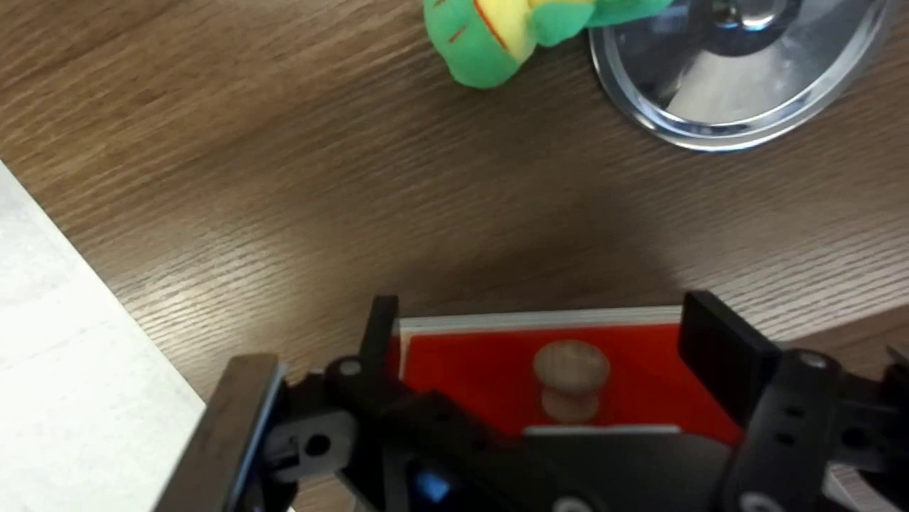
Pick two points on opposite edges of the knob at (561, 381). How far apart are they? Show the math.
Actual size ≈ 2.2 cm
Edges: (537, 381), (606, 381)
Apparent size = 606 - 537 = 69 px
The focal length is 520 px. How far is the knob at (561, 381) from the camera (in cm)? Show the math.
Distance = focal length × actual size / apparent size = 520 × 2.2 / 69 = 16.6 cm
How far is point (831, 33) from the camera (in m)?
0.165
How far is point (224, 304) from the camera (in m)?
0.225
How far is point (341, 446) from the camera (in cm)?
11.5
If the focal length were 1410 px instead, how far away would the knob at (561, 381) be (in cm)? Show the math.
Distance = focal length × actual size / apparent size = 1410 × 2.2 / 69 = 45.0 cm
